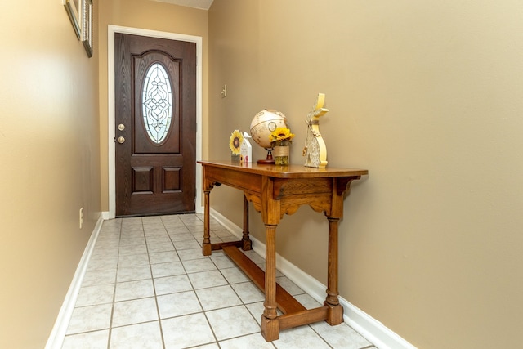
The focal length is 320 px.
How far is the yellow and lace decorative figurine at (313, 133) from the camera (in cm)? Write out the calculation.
Edge pixels: (319, 93), (317, 167)
True size ~ 35.2 cm
Apparent size = sqrt((319 - 317)**2 + (167 - 93)**2) = 74 px
Distance from the camera = focal length * true size / apparent size = 320 * 35.2 / 74 = 152.2 cm
